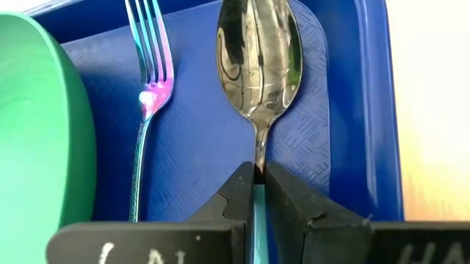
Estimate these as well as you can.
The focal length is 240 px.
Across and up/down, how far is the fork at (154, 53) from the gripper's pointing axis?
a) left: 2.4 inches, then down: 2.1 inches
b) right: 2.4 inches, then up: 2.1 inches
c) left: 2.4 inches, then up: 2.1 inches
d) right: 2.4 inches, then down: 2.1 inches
c) left: 2.4 inches, then up: 2.1 inches
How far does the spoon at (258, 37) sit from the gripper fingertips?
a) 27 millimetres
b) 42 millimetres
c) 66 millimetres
c) 66 millimetres
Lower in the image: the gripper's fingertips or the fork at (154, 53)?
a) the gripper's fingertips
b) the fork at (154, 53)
a) the gripper's fingertips
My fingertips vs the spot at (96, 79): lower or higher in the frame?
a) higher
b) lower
b) lower
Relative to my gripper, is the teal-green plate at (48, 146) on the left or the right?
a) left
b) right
a) left
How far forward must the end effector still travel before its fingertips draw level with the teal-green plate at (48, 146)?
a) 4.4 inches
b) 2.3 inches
b) 2.3 inches
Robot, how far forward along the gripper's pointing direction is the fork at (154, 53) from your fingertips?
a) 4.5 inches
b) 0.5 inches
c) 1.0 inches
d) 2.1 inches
d) 2.1 inches
